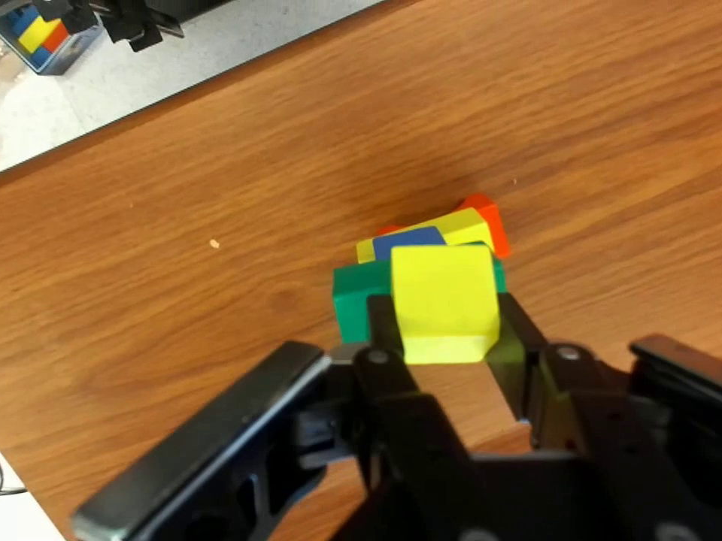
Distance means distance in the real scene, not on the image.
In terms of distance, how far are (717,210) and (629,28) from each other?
0.111 metres

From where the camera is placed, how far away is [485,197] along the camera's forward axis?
287 millimetres

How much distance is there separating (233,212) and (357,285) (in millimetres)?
127

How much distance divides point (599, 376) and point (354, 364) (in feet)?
0.176

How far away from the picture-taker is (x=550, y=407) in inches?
4.61

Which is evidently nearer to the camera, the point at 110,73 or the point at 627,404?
the point at 627,404

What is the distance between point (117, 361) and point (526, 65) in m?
0.280

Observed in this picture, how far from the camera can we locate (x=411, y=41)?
272mm

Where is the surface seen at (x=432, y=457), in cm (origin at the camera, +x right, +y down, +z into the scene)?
(1.1, 2.9, 8.7)

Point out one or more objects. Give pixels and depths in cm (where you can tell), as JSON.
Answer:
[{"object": "wooden table", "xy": [174, 316], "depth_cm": 31.7}, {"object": "green block", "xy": [358, 289]}, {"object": "yellow block", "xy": [447, 292], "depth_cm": 15.8}, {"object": "orange arch", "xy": [490, 216], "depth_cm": 27.0}, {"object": "blue block", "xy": [408, 240]}, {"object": "small bin", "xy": [72, 57], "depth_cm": 96.6}]

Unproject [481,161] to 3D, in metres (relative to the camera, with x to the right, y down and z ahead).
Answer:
(0.063, -0.057, 0.291)

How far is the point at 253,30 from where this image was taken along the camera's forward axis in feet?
3.237

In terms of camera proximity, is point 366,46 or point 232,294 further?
point 232,294

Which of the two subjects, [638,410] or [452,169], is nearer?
[638,410]

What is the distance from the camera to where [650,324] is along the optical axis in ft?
1.067

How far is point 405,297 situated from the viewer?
0.157m

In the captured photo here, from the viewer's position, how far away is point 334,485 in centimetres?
36.3

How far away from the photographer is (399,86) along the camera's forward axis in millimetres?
279
